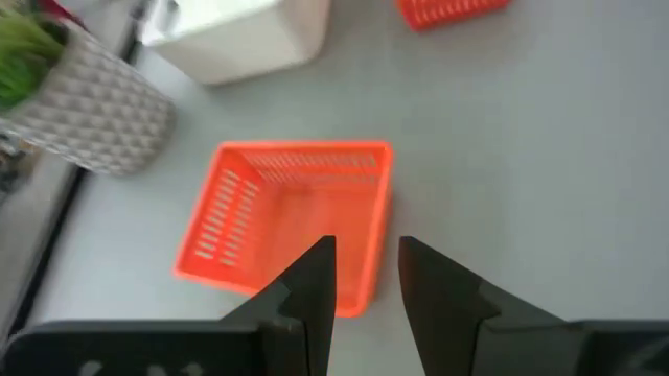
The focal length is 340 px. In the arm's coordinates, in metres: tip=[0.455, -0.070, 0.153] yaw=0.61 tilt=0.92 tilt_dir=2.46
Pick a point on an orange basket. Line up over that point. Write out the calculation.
Orange basket: at (291, 192)
Spot straight below the gripper: (426, 320)
Error right in the picture ≈ -0.105 m
Error up in the picture ≈ 0.115 m
Picture right, in the arm's axes = (cos(yaw), sin(yaw)) = (cos(0.61), sin(0.61)) = (0.820, 0.573)
Picture up, in the arm's axes = (-sin(yaw), cos(yaw)) = (-0.573, 0.820)
Move = error right × picture right + error up × picture up = -0.105 × (0.820, 0.573) + 0.115 × (-0.573, 0.820) = (-0.152, 0.034) m
Goal = tip + move = (0.455, -0.070) + (-0.152, 0.034) = (0.303, -0.036) m
Length of the move = √((-0.152)² + 0.034²) = 0.156 m
Lined up before moving (within 0.02 m)? 0.156 ≥ 0.02, so no
